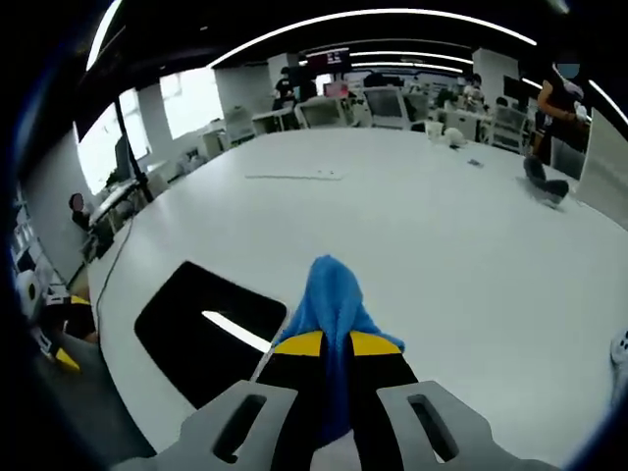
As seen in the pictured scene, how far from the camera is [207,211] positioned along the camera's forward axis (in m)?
0.425

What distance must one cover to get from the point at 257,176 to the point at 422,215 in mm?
439

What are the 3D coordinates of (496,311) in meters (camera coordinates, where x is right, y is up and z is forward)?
(0.191, -0.079, 0.166)

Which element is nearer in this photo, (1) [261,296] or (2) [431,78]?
(1) [261,296]

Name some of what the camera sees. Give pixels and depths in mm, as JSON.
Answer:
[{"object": "cloth", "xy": [332, 290], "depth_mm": 124}]

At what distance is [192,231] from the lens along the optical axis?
0.370m

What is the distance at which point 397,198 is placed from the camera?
14.06 inches

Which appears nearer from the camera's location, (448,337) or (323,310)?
(323,310)

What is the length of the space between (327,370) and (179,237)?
41.6 centimetres

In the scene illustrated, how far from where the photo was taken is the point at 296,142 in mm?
786

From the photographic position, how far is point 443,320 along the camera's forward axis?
177 mm

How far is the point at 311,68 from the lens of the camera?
6.986 ft

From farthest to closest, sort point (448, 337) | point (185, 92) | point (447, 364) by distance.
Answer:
1. point (185, 92)
2. point (448, 337)
3. point (447, 364)

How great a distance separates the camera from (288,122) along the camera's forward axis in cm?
351.2

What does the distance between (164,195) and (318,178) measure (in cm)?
63.5

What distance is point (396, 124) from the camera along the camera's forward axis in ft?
4.904

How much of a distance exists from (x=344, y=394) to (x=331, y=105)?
2.036m

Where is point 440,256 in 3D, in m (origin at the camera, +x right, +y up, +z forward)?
(0.148, -0.020, 0.242)
